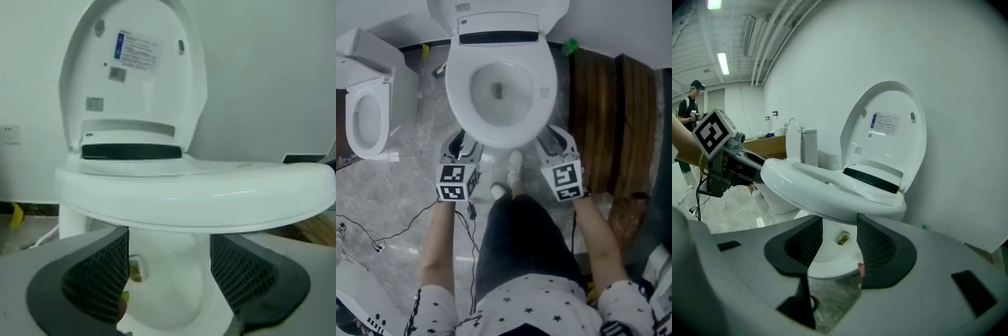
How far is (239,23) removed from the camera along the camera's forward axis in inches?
21.19

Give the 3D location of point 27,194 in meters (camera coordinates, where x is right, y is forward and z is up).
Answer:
(-0.642, 0.670, -0.142)

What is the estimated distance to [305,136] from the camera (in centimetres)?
113.0

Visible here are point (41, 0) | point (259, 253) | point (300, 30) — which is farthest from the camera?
point (300, 30)

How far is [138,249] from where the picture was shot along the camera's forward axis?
56.1 cm

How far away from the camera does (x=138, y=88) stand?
47.9cm

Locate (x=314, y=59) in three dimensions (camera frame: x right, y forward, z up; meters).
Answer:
(0.955, 0.764, 0.660)

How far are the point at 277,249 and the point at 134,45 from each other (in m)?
0.556

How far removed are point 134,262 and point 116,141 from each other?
42.0 centimetres

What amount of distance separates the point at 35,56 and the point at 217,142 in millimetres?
858

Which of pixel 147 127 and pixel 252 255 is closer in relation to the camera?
pixel 252 255

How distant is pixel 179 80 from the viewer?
0.518 meters

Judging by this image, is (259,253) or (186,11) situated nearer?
(259,253)

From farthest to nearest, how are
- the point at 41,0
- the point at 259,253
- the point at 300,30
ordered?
the point at 300,30 → the point at 41,0 → the point at 259,253

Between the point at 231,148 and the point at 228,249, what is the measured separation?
0.881m

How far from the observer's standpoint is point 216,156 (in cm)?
89.5

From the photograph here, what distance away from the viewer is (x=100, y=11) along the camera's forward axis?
1.103ft

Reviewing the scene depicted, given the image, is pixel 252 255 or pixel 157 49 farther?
pixel 157 49

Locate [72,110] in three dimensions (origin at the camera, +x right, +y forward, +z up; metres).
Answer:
(-0.264, 0.415, 0.150)

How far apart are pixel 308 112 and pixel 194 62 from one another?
1.062 meters

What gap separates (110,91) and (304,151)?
1.547 m

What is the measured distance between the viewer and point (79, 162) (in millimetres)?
415

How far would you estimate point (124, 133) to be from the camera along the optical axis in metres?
0.506
